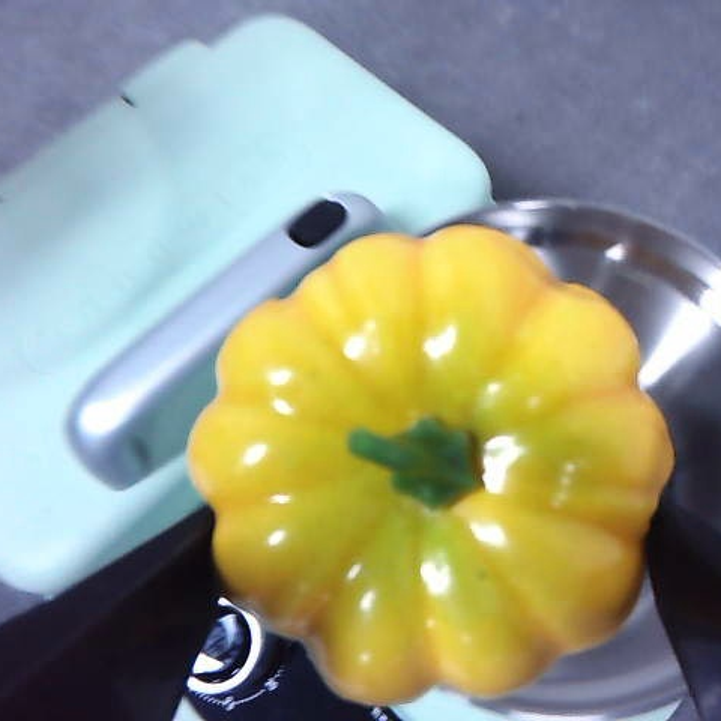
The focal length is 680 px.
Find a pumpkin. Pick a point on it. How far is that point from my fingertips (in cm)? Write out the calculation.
Where the fingertips would meet: pixel (440, 520), depth ≈ 12.3 cm
Pumpkin: pixel (430, 458), depth ≈ 10.0 cm
Forward = object depth − fingertip depth = 10.0 − 12.3 = -2.3 cm
Right of the fingertips ≈ -0.2 cm
Down from the fingertips ≈ -1.5 cm
Distance = √(forward² + right² + down²) = √((-2.3)² + (-0.2)² + (-1.5)²) = 2.8 cm
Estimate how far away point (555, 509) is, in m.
0.102
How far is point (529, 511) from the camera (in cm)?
10.1
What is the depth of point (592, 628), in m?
0.100
